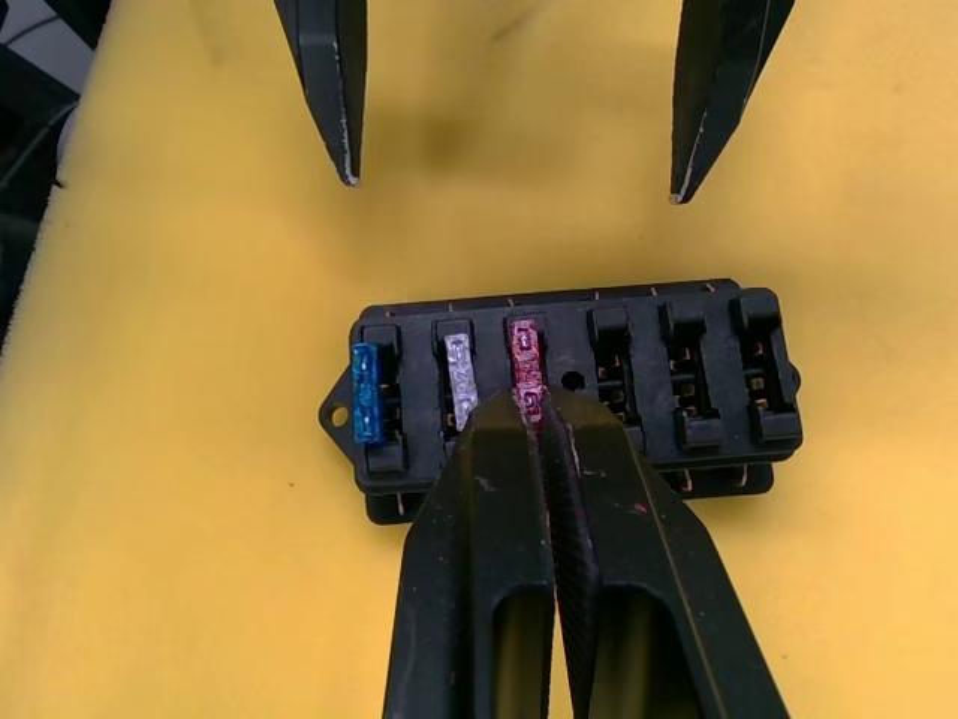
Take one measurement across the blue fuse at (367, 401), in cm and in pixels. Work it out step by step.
Physical span: about 2.0 cm
Endpoints: (364, 343), (370, 443)
Span in pixels = sqrt((370 - 364)^2 + (443 - 343)^2) = 100 px
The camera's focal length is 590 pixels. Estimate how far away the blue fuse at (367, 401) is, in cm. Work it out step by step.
Distance from the camera = focal length * physical span / span in pixels = 590 * 2.0 / 100 = 11.8 cm
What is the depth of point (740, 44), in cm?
10.7
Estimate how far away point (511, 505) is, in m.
0.065
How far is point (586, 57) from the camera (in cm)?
16.5
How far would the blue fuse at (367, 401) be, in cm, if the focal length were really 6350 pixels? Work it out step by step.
Distance from the camera = focal length * physical span / span in pixels = 6350 * 2.0 / 100 = 127.0 cm
